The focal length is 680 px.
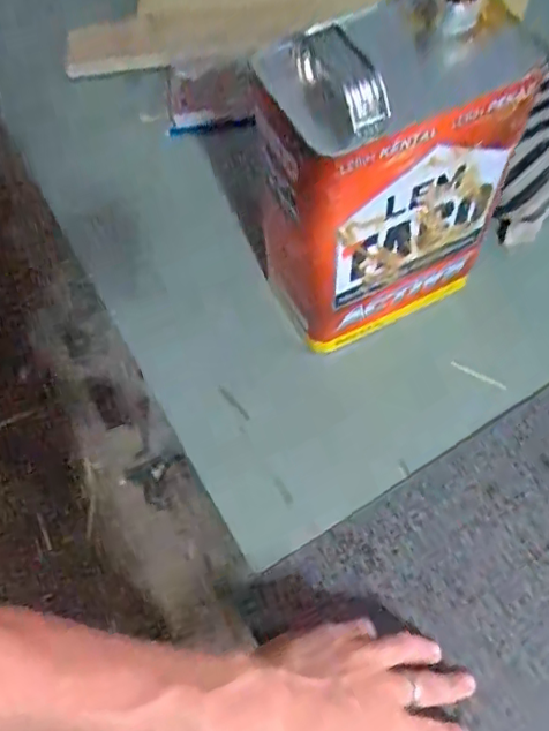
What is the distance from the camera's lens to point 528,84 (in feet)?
1.364

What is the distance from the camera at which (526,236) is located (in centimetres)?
63.8

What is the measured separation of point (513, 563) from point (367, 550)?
0.363ft

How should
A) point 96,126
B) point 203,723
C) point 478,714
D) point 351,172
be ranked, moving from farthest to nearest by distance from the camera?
point 96,126 > point 478,714 > point 351,172 > point 203,723

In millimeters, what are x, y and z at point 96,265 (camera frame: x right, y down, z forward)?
(-226, -127, 859)

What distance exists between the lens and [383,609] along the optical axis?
19.78 inches

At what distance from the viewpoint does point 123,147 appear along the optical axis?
2.604 ft

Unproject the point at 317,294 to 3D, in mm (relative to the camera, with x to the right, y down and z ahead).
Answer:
(34, -55, 529)

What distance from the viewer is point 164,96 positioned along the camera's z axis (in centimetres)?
74.9

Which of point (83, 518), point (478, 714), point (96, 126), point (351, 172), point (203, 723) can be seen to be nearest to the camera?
point (203, 723)

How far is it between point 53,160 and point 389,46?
453 mm

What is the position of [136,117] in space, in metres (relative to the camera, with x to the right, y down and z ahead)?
(-0.153, -0.276, 0.755)

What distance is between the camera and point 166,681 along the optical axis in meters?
0.357

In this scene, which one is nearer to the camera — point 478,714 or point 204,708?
point 204,708

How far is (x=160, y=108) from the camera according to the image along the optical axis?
0.765 meters

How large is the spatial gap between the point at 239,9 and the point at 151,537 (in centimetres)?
101.5

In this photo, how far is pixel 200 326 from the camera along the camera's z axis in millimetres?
900

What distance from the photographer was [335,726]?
387 millimetres

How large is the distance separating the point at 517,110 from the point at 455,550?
0.315 meters

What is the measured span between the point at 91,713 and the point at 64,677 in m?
0.023

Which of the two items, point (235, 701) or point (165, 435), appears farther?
point (165, 435)

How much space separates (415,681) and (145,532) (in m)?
1.057

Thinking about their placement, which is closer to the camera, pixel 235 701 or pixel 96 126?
pixel 235 701
